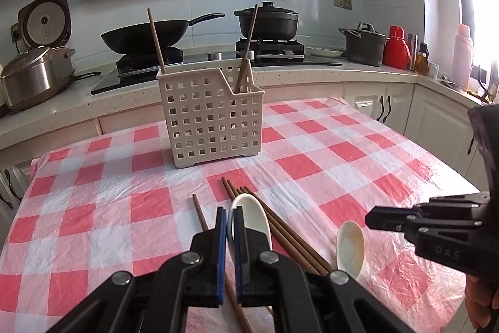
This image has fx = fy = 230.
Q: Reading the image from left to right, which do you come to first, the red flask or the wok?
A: the wok
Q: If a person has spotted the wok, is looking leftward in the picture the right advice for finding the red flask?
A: no
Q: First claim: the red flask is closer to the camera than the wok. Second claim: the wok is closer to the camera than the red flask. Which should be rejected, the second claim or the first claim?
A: the first claim
